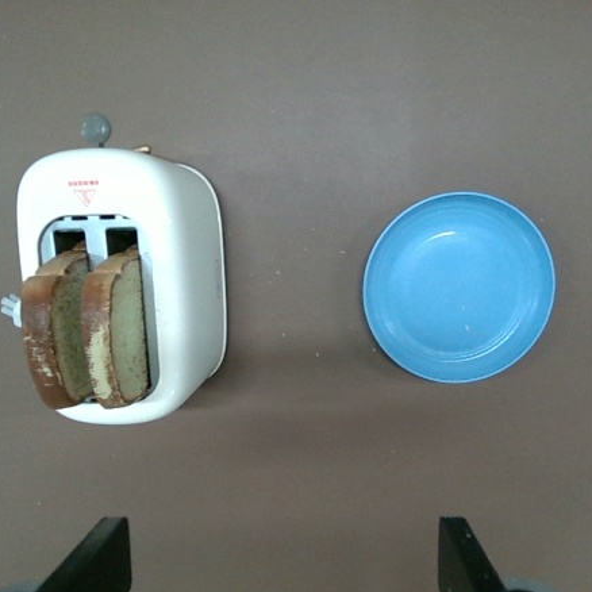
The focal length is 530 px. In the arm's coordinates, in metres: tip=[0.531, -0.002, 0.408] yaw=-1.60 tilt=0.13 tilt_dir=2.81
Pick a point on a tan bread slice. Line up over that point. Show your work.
Tan bread slice: pixel (112, 311)
Going straight down, the gripper lands at: (325, 305)
Gap right in the picture ≈ -0.136 m
Gap up in the picture ≈ 0.036 m
Picture right, in the arm's axes = (cos(yaw), sin(yaw)) = (cos(-1.60), sin(-1.60)) = (-0.029, -1.000)
Picture up, in the arm's axes = (-sin(yaw), cos(yaw)) = (1.000, -0.029)
Move = gap right · picture right + gap up · picture up = -0.136 · (-0.029, -1.000) + 0.036 · (1.000, -0.029) = (0.040, 0.135) m
Goal = tip + move = (0.531, -0.002) + (0.040, 0.135) = (0.571, 0.133) m
Distance to move = √(0.040² + 0.135²) = 0.141 m
Lined up before moving (within 0.02 m)? 0.141 ≥ 0.02, so no
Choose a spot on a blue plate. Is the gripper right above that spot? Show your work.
Blue plate: pixel (460, 270)
Going straight down, the gripper lands at: (325, 305)
Gap right in the picture ≈ 0.144 m
Gap up in the picture ≈ 0.036 m
Picture right, in the arm's axes = (cos(yaw), sin(yaw)) = (cos(-1.60), sin(-1.60)) = (-0.029, -1.000)
Picture up, in the arm's axes = (-sin(yaw), cos(yaw)) = (1.000, -0.029)
Move = gap right · picture right + gap up · picture up = 0.144 · (-0.029, -1.000) + 0.036 · (1.000, -0.029) = (0.032, -0.145) m
Goal = tip + move = (0.531, -0.002) + (0.032, -0.145) = (0.563, -0.147) m
Distance to move = √(0.032² + (-0.145)²) = 0.148 m
Lined up (within 0.02 m)? 0.148 ≥ 0.02, so no
